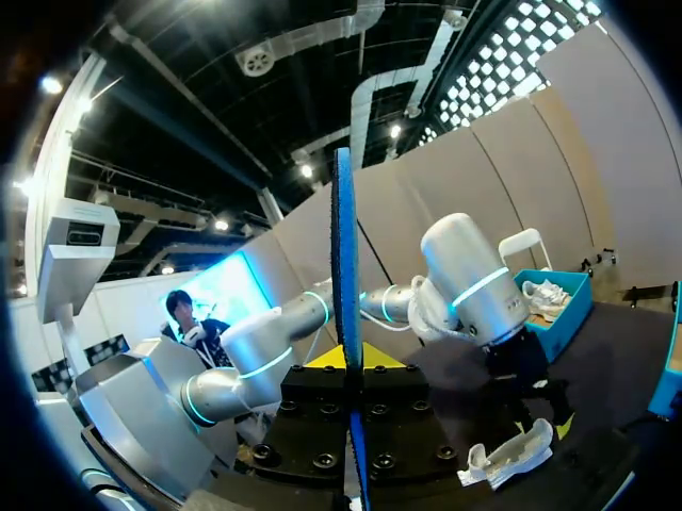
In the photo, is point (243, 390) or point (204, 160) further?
point (204, 160)

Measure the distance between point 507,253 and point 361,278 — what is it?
1350 millimetres

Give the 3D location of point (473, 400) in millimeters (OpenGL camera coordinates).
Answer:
(359, -425, -519)

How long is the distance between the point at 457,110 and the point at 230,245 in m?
6.747

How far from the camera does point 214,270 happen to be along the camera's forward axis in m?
1.787

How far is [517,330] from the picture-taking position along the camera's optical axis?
220mm

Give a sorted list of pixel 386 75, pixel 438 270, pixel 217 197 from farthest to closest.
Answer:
pixel 217 197 > pixel 386 75 > pixel 438 270

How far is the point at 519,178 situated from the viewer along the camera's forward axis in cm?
158.4

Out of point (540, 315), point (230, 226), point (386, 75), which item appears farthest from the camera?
point (230, 226)

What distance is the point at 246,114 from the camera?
3247 millimetres

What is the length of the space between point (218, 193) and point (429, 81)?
19.063 ft

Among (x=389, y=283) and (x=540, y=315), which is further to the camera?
(x=389, y=283)

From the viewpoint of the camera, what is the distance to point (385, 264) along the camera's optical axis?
1.764 m

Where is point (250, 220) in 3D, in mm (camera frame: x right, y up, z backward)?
(-2946, 1147, -5735)

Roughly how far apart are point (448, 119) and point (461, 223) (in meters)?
5.848

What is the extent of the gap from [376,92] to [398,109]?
3.408 feet

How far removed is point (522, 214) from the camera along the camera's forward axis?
167.3 centimetres

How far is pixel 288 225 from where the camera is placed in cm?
196.3

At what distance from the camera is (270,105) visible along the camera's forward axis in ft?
10.948

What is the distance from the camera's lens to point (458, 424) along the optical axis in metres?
0.468

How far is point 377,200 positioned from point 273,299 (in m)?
1.301

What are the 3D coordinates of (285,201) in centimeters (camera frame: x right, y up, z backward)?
(-197.6, 167.2, -587.5)

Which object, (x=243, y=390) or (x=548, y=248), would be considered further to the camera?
(x=548, y=248)
